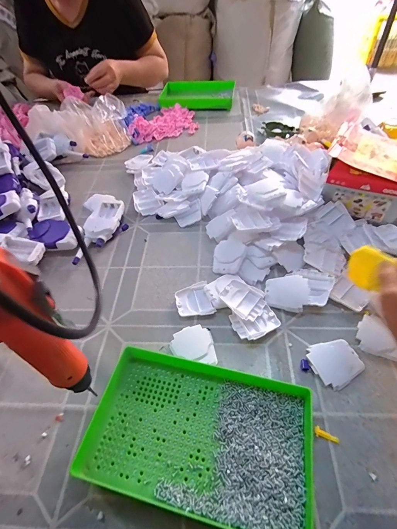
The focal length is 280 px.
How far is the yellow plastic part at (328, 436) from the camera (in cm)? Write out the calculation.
Endpoints: (314, 428), (339, 444)
Actual span ≈ 3.6 cm
Span in the image = √((339 - 314)² + (444 - 428)²) = 30 px
Depth = focal length × actual span / span in the image = 280 × 3.6 / 30 = 33.6 cm
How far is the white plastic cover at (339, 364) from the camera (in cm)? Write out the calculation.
Endpoints: (310, 345), (345, 386)
Actual span ≈ 7.5 cm
Span in the image = √((345 - 310)² + (386 - 345)²) = 54 px
Depth = focal length × actual span / span in the image = 280 × 7.5 / 54 = 38.9 cm
